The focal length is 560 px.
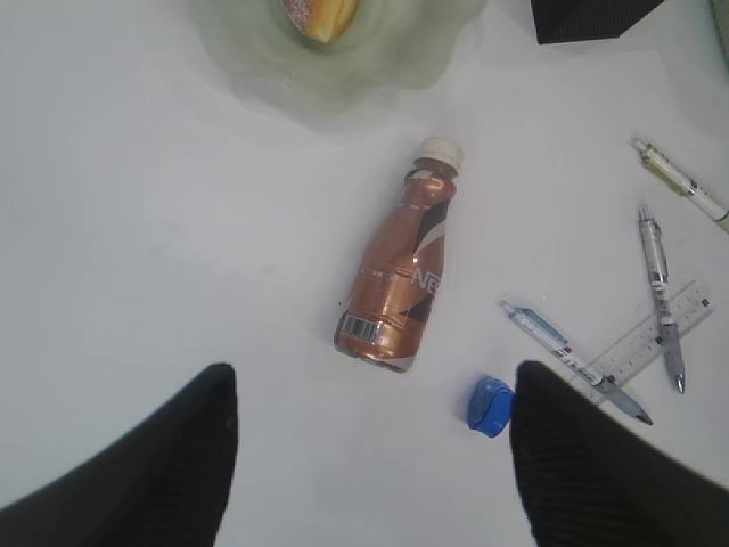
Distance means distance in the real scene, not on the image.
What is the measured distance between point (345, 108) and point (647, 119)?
24.6 centimetres

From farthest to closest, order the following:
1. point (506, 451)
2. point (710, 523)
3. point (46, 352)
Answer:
point (506, 451)
point (46, 352)
point (710, 523)

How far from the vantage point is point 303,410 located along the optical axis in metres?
0.404

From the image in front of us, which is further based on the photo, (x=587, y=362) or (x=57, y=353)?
(x=587, y=362)

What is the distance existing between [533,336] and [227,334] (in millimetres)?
229

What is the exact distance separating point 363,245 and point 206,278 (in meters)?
0.116

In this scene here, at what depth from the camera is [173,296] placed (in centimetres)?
39.9

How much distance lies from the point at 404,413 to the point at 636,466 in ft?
1.135

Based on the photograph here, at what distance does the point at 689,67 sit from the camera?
1.535 ft

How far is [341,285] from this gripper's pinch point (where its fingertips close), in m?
0.296

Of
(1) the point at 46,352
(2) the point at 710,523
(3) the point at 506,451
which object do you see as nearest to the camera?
(2) the point at 710,523

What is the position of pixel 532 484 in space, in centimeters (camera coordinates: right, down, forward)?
(3.2, 4.4, 10.7)

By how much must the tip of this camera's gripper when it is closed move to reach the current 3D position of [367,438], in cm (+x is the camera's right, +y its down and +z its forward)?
(-0.1, 10.2, 28.8)

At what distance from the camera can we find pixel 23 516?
2.62 inches

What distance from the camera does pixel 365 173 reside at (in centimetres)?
42.5

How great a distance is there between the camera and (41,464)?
0.380m

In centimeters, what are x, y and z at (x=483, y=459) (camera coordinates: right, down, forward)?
(8.8, 15.2, 41.9)

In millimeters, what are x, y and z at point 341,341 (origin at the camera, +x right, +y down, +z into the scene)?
(-16, 57, 371)

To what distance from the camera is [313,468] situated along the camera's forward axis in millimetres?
402

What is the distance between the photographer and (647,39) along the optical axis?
0.465 m

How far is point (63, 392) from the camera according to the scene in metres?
0.385

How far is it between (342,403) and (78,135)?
268mm

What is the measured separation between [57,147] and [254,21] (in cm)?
16.7

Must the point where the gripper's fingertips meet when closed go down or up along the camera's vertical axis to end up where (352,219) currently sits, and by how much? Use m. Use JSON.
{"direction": "up", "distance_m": 0.058}

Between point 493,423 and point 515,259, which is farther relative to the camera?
point 515,259

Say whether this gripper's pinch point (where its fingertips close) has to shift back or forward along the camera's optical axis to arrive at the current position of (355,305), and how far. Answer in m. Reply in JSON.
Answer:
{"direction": "forward", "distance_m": 0.252}

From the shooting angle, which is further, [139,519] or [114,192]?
[114,192]
